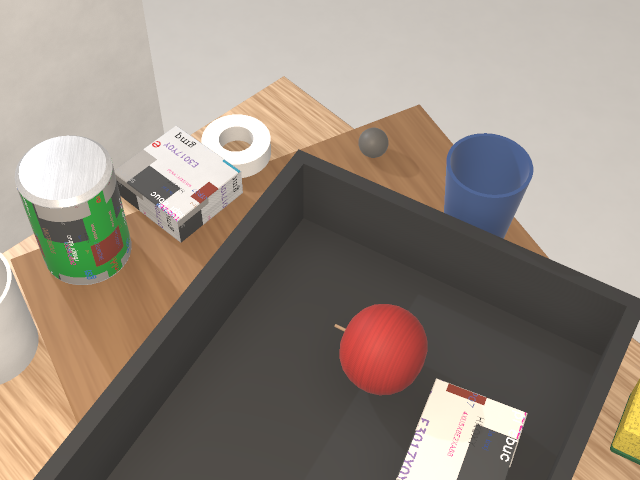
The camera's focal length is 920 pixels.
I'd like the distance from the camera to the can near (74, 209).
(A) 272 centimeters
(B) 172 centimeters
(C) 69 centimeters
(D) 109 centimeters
C
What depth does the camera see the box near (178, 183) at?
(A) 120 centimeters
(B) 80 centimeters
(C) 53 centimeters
B
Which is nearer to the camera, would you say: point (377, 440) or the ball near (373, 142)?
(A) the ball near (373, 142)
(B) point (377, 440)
B
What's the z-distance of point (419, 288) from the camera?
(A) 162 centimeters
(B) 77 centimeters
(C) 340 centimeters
B
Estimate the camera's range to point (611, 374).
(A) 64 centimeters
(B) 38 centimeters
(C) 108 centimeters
A
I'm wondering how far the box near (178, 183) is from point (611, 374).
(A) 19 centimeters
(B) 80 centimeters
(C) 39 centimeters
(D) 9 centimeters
C
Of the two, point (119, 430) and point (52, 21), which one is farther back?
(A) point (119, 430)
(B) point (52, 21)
B
